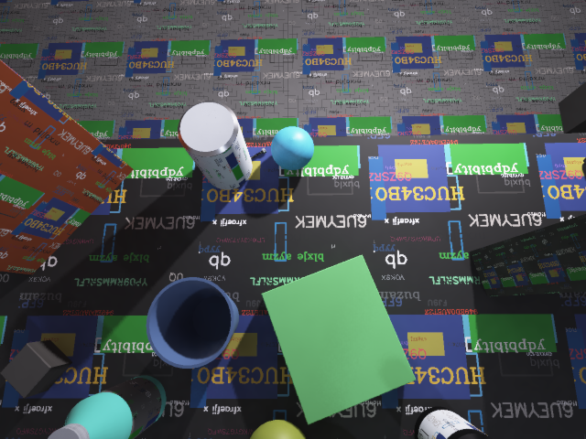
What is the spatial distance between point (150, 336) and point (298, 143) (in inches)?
10.80

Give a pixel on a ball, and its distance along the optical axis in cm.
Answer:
(292, 148), 45.7 cm

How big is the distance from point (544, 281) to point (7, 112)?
1.674ft

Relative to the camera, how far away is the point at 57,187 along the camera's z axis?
419 millimetres

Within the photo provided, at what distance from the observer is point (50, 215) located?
0.439m

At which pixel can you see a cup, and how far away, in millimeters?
[190, 322], 454 millimeters

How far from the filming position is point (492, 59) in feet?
4.019

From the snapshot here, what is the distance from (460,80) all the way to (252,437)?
122.6 centimetres

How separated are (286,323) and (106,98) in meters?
1.140

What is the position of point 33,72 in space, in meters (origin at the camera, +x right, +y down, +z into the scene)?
(-0.887, -0.502, 1.253)

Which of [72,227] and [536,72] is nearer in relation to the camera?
[72,227]

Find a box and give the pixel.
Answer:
(337,339)

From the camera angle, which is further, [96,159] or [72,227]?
[72,227]

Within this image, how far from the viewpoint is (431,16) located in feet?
4.164

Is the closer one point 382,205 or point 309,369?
point 309,369

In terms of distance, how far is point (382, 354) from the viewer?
0.409 meters

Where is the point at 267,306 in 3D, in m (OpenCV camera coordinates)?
(-0.029, 0.101, 0.424)

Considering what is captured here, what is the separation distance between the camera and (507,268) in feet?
1.322

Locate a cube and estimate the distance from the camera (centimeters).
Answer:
(36, 368), 41.6 centimeters

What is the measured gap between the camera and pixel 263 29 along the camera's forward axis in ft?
4.174

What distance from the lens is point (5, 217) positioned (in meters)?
0.386
